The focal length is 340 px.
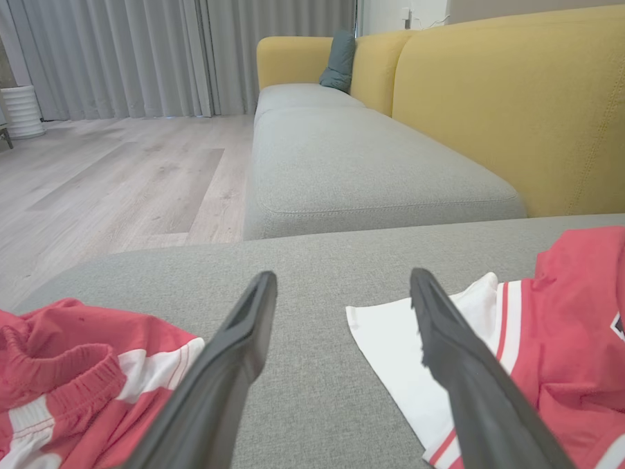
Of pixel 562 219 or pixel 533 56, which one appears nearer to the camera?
pixel 562 219

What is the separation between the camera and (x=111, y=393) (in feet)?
0.665

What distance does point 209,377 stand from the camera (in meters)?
0.069

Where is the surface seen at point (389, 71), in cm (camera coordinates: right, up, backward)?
(35.7, 75.6, -156.4)

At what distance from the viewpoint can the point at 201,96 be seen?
3399mm

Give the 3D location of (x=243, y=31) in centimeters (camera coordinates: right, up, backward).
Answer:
(-63.2, 189.4, -327.0)

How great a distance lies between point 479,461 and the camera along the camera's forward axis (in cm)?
5.6

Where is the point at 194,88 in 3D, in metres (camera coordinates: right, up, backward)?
(-1.128, 1.404, -3.395)

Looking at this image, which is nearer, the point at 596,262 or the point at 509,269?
the point at 596,262

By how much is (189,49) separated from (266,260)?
11.510ft

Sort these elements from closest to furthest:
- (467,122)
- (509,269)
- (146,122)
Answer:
(509,269)
(467,122)
(146,122)

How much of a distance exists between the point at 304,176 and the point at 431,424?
21.64 inches

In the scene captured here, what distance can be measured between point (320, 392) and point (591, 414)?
0.159 metres

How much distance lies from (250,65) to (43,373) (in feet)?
12.019

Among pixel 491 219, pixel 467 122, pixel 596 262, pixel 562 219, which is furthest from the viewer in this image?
pixel 467 122

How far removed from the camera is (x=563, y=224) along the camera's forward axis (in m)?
0.433

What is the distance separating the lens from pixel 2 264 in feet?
3.626

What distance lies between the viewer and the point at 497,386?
0.061 m

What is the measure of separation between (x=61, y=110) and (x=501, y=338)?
165.02 inches

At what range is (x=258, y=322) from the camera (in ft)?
0.280

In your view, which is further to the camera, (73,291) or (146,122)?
(146,122)

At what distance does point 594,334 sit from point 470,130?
84.6 centimetres

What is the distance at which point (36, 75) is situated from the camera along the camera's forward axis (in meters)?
3.202
